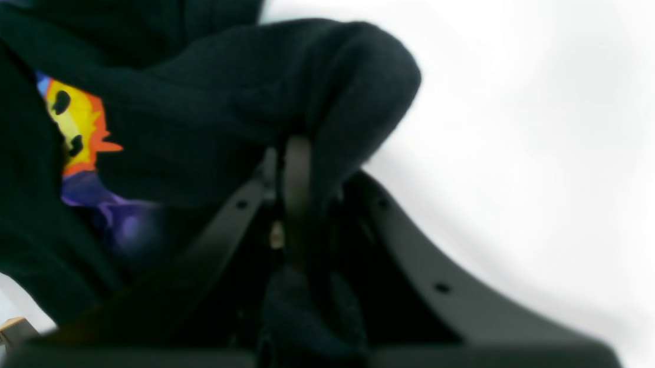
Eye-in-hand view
> the depth at the surface at column 642, row 229?
Approx. 14.3 centimeters
> From the camera, how far is the surface at column 542, row 132?
Approx. 14.9 centimeters
> What is the distance between the camera and the surface at column 401, row 264?
Approx. 6.3 centimeters
